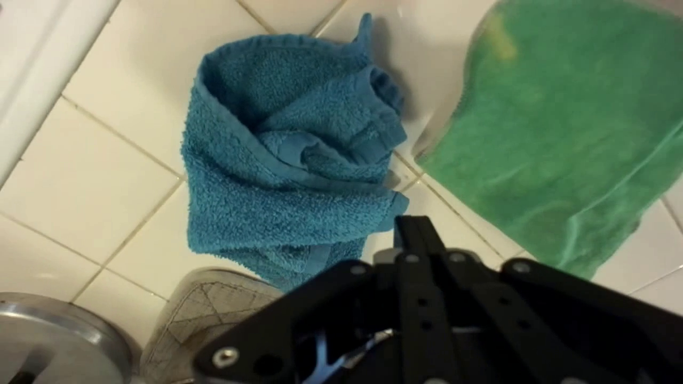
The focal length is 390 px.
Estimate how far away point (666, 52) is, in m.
0.213
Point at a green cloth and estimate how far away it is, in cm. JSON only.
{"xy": [565, 138], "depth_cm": 24.1}
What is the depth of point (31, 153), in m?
0.248
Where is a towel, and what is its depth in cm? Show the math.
Location: (287, 213)
Edges: (186, 169), (400, 143)
Span in pixels = sqrt((400 - 186)^2 + (169 - 143)^2) = 216 px
Real span: about 11.9 cm
Depth = focal length * real span / span in pixels = 390 * 11.9 / 216 = 21.5 cm
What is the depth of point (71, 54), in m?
0.216
